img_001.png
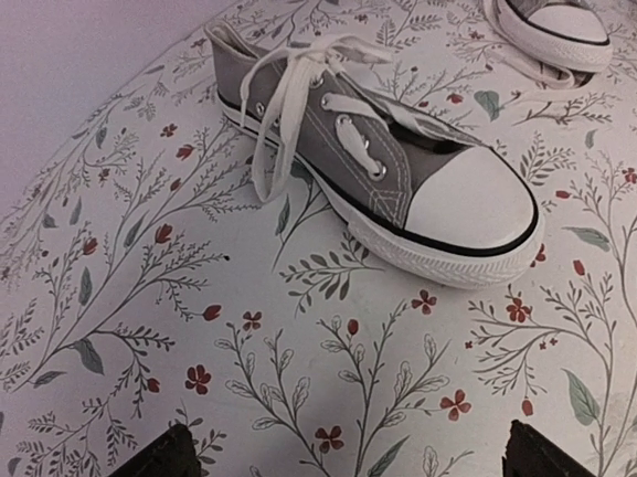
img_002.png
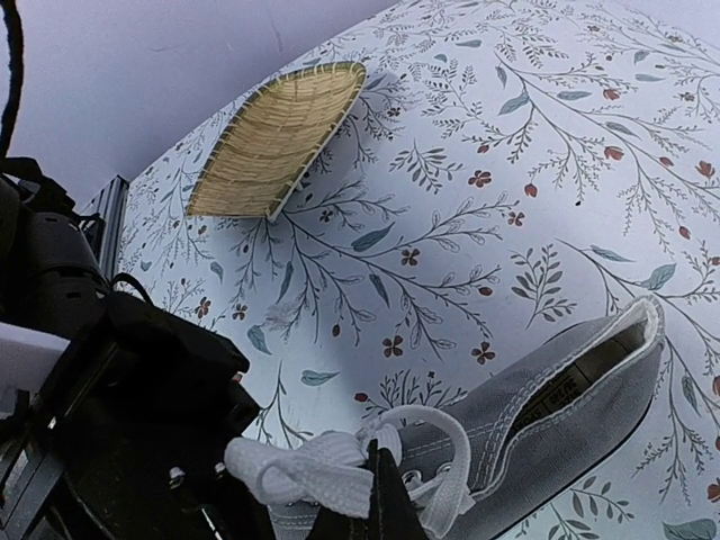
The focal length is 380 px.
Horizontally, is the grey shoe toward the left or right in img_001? Right.
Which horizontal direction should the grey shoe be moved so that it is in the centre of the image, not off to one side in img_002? Left.
